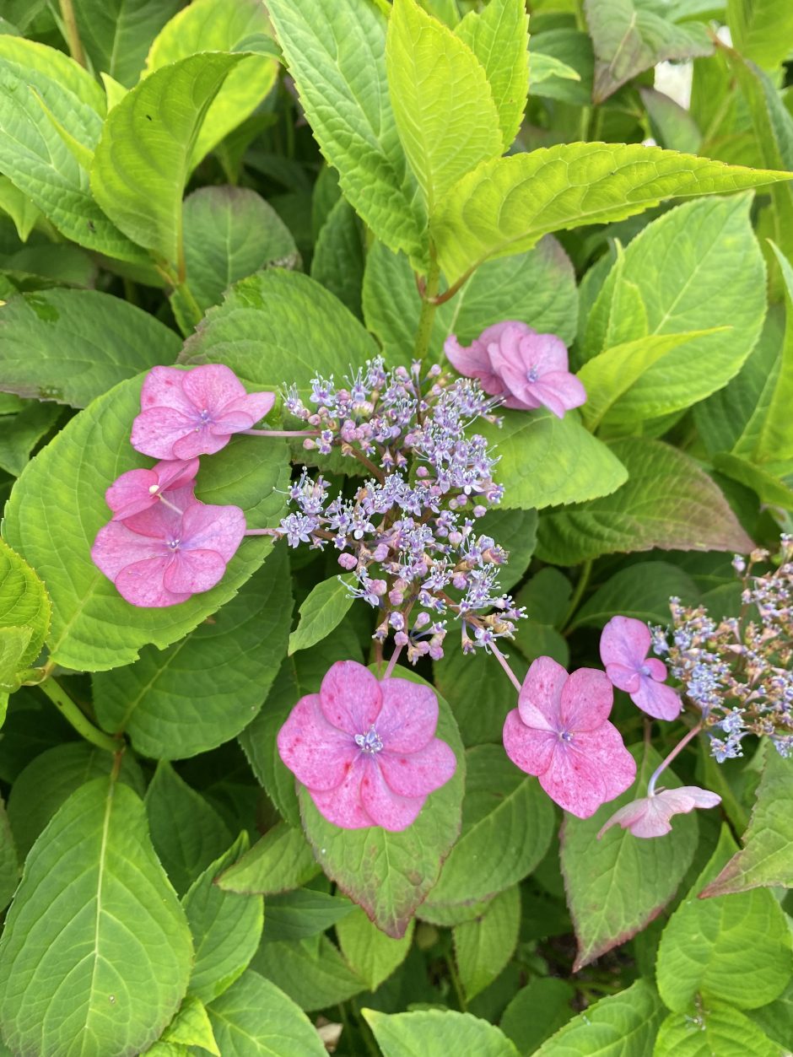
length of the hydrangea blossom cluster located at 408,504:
0.07 m
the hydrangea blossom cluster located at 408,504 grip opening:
0.05 m
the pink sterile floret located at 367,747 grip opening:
0.03 m
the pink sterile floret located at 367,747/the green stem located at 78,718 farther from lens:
the green stem
